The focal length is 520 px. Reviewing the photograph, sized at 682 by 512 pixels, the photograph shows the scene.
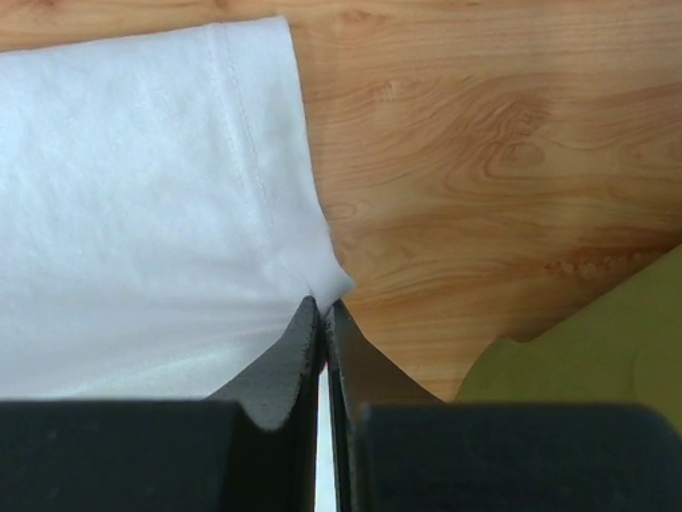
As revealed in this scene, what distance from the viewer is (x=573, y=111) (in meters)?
0.195

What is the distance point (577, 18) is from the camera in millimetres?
188

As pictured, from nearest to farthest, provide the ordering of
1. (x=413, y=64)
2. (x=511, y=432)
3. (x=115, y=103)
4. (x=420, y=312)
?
(x=511, y=432)
(x=115, y=103)
(x=413, y=64)
(x=420, y=312)

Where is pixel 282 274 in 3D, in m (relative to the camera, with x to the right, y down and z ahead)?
(-0.019, 0.006, 0.173)

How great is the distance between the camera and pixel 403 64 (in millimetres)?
179

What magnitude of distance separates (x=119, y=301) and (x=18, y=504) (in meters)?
0.143

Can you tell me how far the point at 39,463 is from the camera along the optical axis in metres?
0.031

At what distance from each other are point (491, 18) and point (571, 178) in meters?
0.068

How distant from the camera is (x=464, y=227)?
0.644ft

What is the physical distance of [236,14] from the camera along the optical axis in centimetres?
16.5

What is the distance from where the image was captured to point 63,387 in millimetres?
166

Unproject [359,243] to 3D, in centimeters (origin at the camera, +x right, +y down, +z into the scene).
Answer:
(0.7, -0.5, 19.0)

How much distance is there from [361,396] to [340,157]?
0.383 ft

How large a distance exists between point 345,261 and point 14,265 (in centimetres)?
10.7

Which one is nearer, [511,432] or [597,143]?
[511,432]

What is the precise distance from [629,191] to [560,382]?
9.6 cm

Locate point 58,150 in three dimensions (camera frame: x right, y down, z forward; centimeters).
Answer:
(-8.4, -3.2, 15.1)

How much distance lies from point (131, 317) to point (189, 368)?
2.6 cm

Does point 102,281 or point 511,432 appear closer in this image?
point 511,432

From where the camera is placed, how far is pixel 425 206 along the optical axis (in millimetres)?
192

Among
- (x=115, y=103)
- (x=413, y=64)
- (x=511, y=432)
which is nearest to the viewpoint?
(x=511, y=432)

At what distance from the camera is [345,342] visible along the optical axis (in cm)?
10.5
